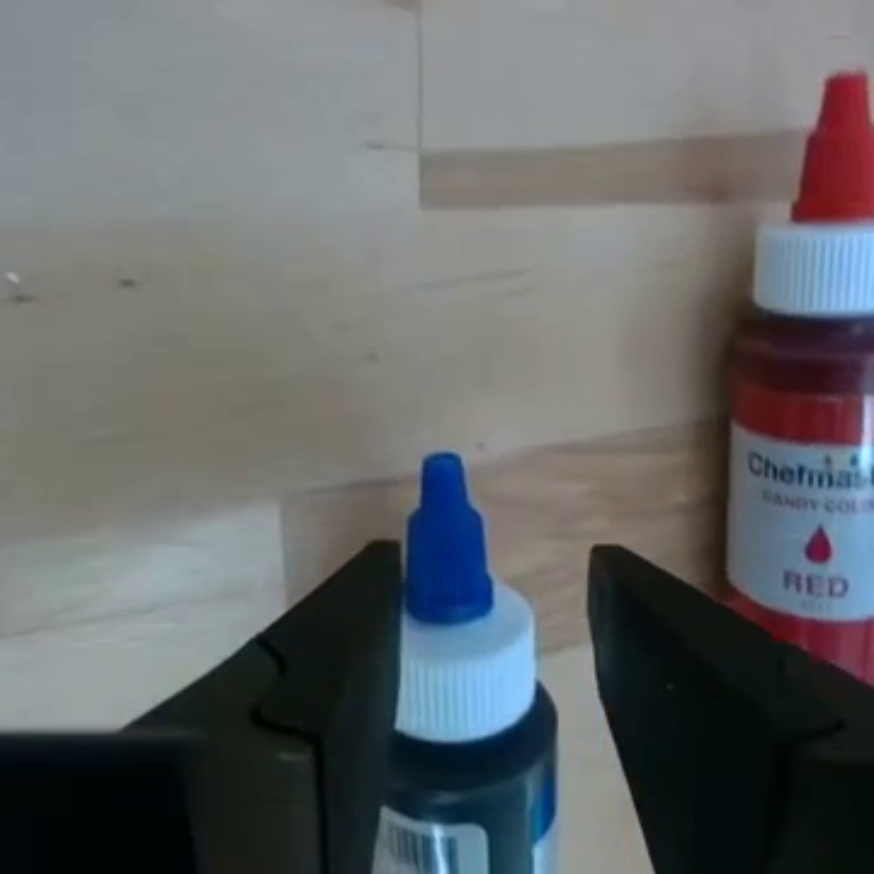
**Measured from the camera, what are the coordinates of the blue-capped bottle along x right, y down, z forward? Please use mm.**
(7, 55, 116)

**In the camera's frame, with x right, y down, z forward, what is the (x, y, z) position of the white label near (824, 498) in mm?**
(75, 11, 146)

